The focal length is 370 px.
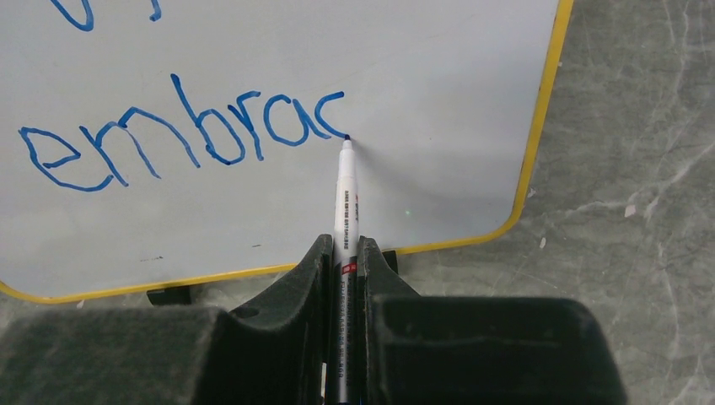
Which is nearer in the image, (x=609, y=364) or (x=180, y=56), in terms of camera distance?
(x=609, y=364)

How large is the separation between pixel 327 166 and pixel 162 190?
0.305 ft

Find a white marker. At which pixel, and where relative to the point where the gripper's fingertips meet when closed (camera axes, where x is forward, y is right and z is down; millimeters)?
[346,194], offset (10, -2, -21)

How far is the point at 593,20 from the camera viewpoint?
31.5cm

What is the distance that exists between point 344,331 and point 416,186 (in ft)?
0.399

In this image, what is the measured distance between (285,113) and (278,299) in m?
0.113

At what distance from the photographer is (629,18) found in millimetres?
315

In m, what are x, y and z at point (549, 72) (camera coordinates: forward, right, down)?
(0.175, 0.089, -0.062)

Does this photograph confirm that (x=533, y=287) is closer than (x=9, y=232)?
No

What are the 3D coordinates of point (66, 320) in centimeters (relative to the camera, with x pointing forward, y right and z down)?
(3.5, -2.8, 1.1)

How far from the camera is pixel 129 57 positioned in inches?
6.03

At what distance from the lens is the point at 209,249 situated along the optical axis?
0.766ft

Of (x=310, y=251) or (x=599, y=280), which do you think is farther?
(x=599, y=280)

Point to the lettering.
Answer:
(185,135)

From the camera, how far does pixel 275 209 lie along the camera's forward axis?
21.6cm

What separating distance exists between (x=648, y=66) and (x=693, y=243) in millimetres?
150

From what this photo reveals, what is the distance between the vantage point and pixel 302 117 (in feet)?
0.587

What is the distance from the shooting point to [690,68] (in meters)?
0.306

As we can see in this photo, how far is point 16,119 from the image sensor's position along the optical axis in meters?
0.169
